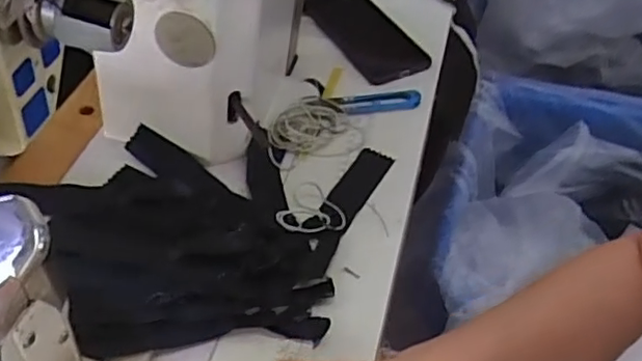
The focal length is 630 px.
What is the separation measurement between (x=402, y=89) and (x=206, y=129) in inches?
8.86

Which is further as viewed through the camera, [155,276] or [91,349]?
[155,276]

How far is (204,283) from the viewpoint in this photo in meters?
0.468

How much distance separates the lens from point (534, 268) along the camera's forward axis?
69.8cm

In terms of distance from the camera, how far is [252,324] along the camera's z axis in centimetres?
45.9

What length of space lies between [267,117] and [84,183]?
0.598 ft

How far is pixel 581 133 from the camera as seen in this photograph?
89.8 cm

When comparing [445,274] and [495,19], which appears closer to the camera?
[445,274]

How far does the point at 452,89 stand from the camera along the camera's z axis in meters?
0.741

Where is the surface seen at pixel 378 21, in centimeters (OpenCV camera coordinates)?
(6.9, -19.0, 75.1)

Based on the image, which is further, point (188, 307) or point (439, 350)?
point (188, 307)

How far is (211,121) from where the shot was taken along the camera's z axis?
21.56 inches

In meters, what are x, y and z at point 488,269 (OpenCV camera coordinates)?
(0.184, 0.097, 0.691)

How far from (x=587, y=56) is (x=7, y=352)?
1048 mm

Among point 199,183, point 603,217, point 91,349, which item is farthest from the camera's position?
point 603,217

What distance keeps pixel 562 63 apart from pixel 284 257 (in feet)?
2.534

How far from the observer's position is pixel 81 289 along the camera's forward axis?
0.454 metres

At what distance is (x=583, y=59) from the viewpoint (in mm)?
1100

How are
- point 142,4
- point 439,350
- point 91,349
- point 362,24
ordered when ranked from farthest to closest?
point 362,24 → point 142,4 → point 91,349 → point 439,350

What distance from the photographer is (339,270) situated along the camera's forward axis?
0.507 meters

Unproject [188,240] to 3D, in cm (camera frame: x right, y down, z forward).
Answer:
(-10.4, 4.7, 49.6)

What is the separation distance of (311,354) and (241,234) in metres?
0.110

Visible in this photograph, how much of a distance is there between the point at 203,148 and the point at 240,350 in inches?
7.74
